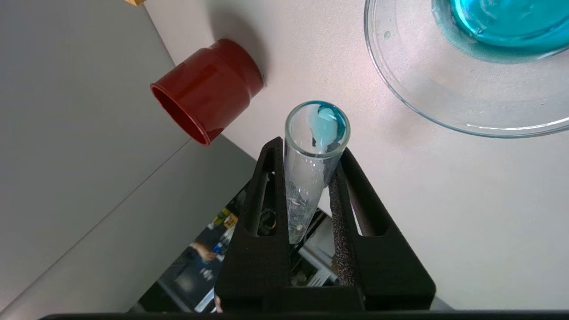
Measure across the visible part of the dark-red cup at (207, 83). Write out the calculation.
Real size ≈ 7.5 cm
Endpoints: (186, 59), (237, 116)
Size in the image = √((237 - 186)² + (116 - 59)²) = 76 px
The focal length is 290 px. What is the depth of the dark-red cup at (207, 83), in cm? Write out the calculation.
Distance from the camera = focal length × real size / size in the image = 290 × 7.5 / 76 = 28.6 cm
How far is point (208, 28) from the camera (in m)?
0.315
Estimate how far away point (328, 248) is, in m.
2.934
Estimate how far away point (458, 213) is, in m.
0.246
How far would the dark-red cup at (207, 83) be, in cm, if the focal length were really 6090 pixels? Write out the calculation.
Distance from the camera = focal length × real size / size in the image = 6090 × 7.5 / 76 = 601.0 cm
